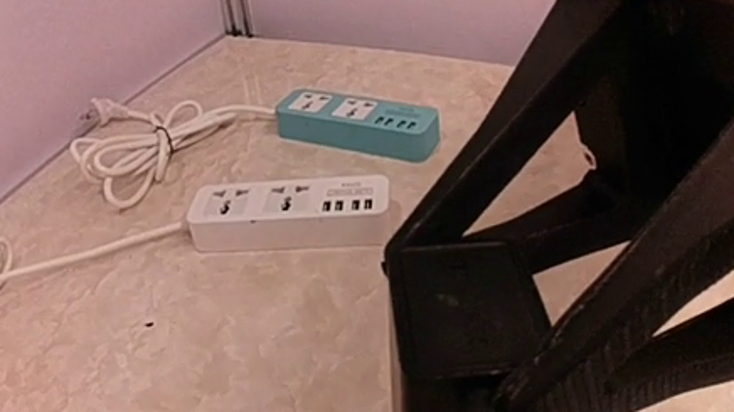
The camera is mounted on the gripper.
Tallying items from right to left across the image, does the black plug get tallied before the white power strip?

yes

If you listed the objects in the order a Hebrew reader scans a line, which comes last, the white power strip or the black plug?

the white power strip

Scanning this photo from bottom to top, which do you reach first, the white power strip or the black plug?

the black plug

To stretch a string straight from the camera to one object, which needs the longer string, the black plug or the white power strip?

the white power strip

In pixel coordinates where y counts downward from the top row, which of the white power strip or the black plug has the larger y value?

the black plug

